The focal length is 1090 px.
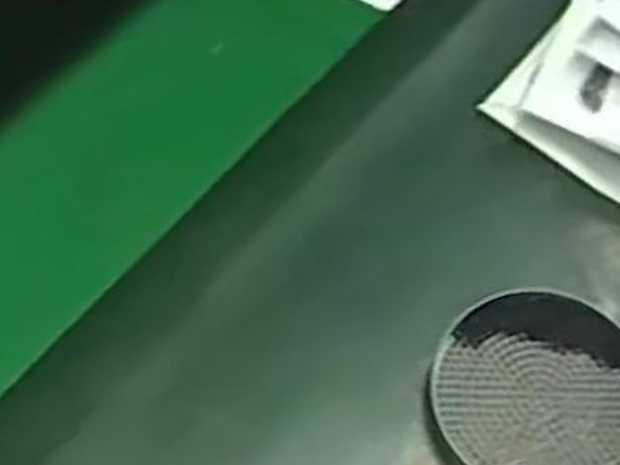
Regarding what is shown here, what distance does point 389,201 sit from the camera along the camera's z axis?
61.8 centimetres

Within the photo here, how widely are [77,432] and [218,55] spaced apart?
0.861ft

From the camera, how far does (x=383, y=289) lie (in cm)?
61.2

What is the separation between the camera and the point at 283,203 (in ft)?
1.96

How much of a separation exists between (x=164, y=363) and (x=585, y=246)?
247 mm

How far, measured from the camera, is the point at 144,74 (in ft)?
2.29

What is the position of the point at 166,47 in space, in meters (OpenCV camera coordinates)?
(-0.090, -0.116, 0.698)

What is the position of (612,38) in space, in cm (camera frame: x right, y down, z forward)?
(17.1, -11.0, 60.7)

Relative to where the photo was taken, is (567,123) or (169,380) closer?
(169,380)

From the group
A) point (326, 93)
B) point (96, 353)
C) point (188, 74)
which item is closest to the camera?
point (96, 353)

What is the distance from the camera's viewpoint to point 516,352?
560 millimetres

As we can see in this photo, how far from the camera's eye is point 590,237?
0.62 meters

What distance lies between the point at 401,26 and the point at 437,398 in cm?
23.7

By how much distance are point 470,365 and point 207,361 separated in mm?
138

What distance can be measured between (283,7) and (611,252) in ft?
0.83

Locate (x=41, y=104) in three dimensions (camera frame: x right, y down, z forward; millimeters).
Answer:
(-168, -80, 707)

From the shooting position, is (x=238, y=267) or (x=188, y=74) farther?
(x=188, y=74)

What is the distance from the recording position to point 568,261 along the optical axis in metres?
0.62

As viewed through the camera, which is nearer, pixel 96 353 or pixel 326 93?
pixel 96 353

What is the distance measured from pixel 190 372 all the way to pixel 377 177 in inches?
5.98

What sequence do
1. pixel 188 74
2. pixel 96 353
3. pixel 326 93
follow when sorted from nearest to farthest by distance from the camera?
1. pixel 96 353
2. pixel 326 93
3. pixel 188 74

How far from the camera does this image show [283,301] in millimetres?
595

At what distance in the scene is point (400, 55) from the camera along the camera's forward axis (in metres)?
0.63
